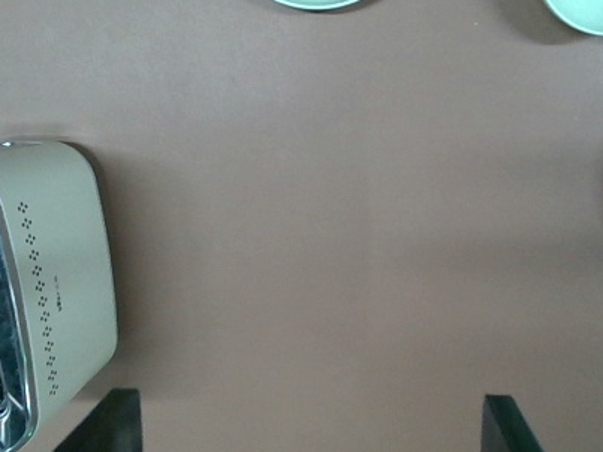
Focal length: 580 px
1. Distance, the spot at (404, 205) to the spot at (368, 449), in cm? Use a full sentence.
The distance from the spot at (404, 205) to the spot at (368, 449) is 27.8 centimeters.
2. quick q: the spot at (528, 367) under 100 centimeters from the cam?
yes
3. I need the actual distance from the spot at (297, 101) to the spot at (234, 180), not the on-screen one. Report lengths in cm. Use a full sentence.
The 3D distance between the spot at (297, 101) and the spot at (234, 180) comes to 10.4 centimeters.
